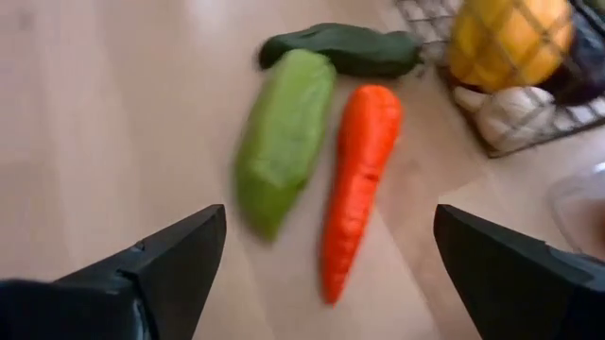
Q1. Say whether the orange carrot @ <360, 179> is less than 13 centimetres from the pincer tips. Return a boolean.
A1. true

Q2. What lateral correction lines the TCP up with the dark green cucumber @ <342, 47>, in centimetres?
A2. right: 2.0 centimetres

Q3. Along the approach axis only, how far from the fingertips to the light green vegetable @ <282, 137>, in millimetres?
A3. 75 millimetres

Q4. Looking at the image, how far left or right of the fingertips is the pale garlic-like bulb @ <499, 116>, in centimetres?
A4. right: 13.9 centimetres

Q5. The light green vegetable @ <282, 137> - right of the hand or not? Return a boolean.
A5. false

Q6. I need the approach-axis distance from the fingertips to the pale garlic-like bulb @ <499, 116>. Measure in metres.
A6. 0.135 metres

